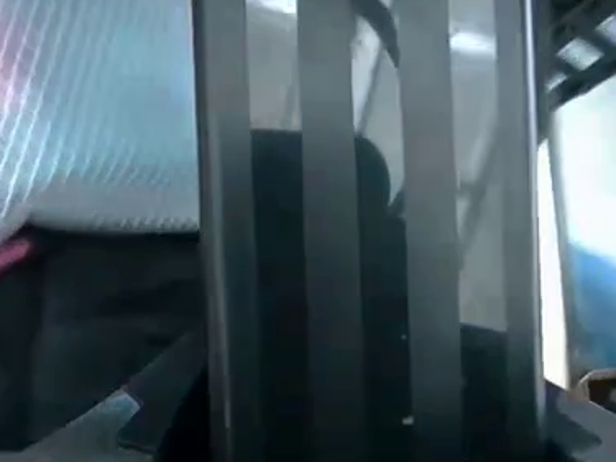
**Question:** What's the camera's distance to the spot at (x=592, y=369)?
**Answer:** It's about 0.334 metres away.

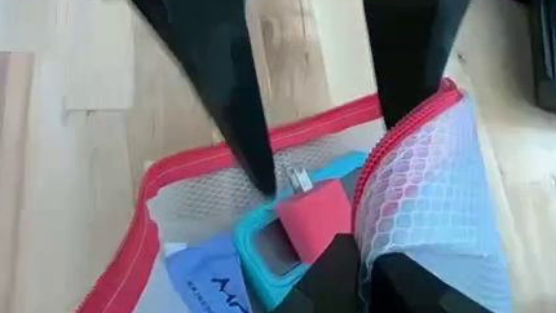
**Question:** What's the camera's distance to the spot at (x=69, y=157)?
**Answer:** It's about 0.255 metres away.

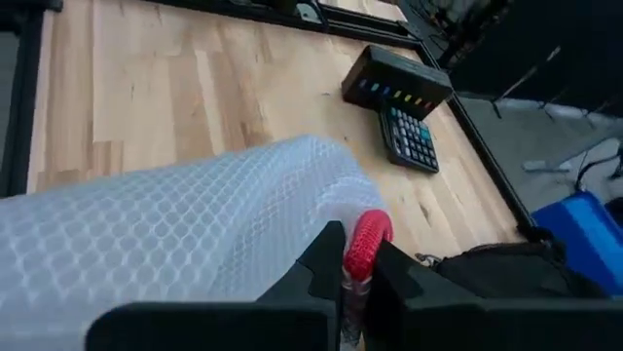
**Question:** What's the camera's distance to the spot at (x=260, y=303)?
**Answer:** It's about 0.035 metres away.

